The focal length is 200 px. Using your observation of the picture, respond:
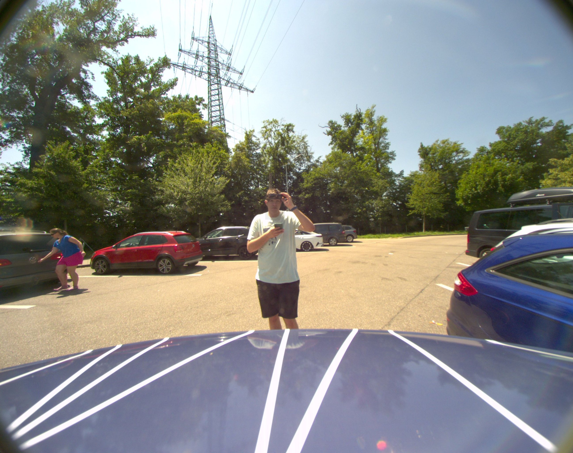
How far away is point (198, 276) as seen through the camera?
714 centimetres

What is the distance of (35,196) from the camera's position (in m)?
11.1

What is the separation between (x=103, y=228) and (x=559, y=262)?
26.6m

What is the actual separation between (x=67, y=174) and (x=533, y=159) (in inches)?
3055

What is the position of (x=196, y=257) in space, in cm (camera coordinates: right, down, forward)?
(-346, 108, 767)

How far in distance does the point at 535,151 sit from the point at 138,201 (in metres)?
76.0

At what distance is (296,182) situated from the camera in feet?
96.9

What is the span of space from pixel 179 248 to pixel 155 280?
1.26 m

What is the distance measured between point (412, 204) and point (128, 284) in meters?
30.8

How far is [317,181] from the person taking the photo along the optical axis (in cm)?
2619

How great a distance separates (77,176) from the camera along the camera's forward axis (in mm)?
12331

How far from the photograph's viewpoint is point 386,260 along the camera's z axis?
893 centimetres

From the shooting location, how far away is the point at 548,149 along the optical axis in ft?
149

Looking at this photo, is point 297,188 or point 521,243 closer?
point 521,243

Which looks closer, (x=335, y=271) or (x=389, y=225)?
(x=335, y=271)

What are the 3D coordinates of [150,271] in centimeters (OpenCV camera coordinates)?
(-467, 144, 685)

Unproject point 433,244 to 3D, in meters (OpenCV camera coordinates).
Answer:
(10.73, 1.17, 14.81)

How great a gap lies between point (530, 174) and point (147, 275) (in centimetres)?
6953

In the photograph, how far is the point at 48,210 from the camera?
11309 mm

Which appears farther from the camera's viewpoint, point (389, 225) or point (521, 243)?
point (389, 225)

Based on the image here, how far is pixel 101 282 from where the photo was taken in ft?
21.7

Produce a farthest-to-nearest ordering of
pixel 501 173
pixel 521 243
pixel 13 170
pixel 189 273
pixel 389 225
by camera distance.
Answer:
pixel 389 225 → pixel 501 173 → pixel 13 170 → pixel 189 273 → pixel 521 243

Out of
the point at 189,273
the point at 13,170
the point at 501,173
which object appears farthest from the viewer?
the point at 501,173
